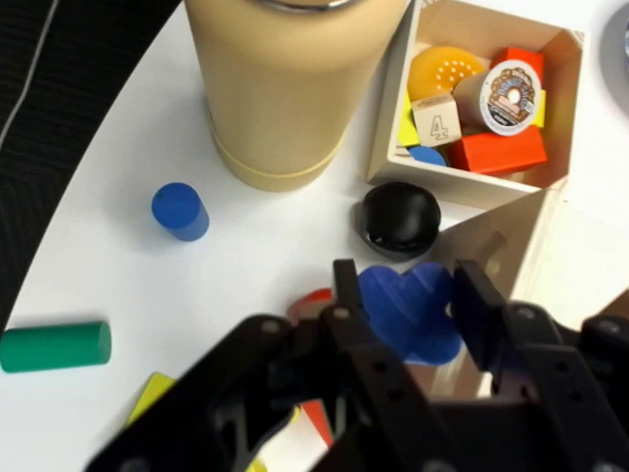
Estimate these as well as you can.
Q: What depth does the camera see the spot at pixel (63, 429) at?
A. 19.1 centimeters B. 56.8 centimeters C. 33.0 centimeters
A: C. 33.0 centimeters
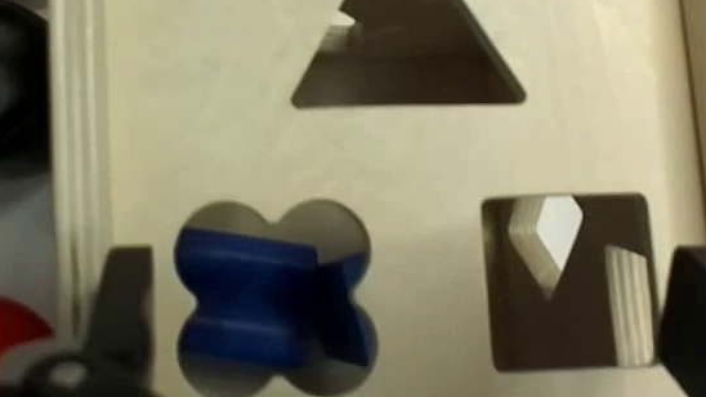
Q: What depth does the camera see the shape sorter seen at (208, 30) at?
A. 27.5 centimeters B. 42.3 centimeters C. 11.6 centimeters D. 17.9 centimeters
A: D. 17.9 centimeters
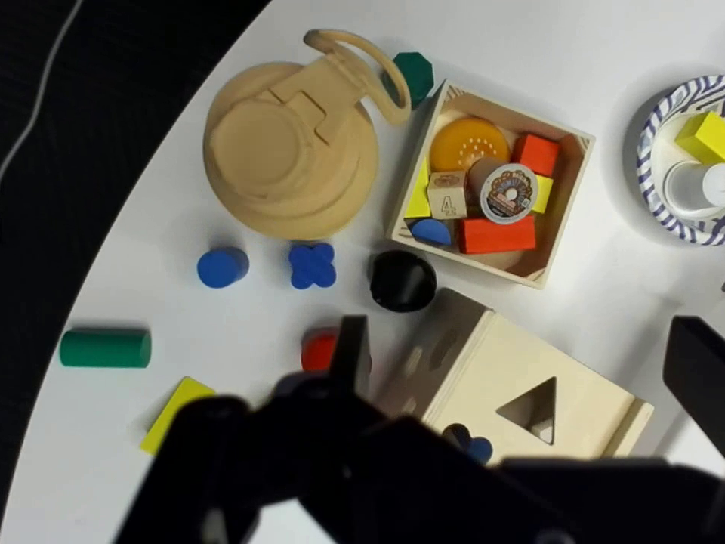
Q: What depth does the camera see the shape sorter seen at (512, 366) at?
A. 37.3 centimeters B. 15.1 centimeters C. 58.6 centimeters D. 23.7 centimeters
A: A. 37.3 centimeters
